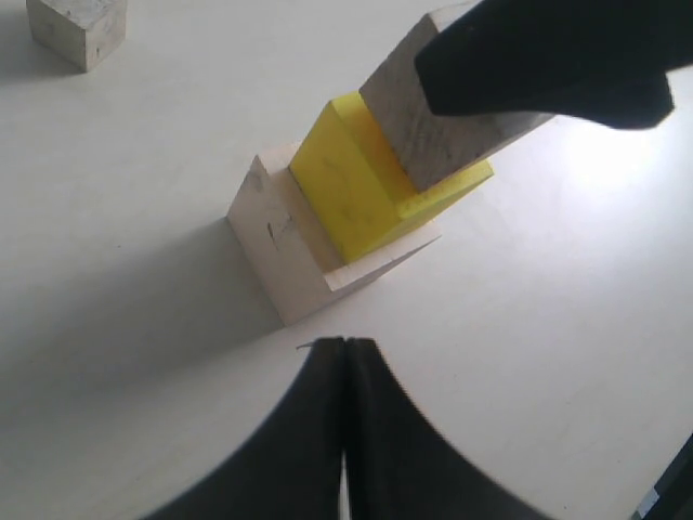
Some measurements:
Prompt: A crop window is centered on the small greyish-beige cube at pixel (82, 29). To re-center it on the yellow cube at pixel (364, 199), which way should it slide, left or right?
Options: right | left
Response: right

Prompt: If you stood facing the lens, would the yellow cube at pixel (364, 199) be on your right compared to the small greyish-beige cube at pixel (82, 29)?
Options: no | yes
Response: no

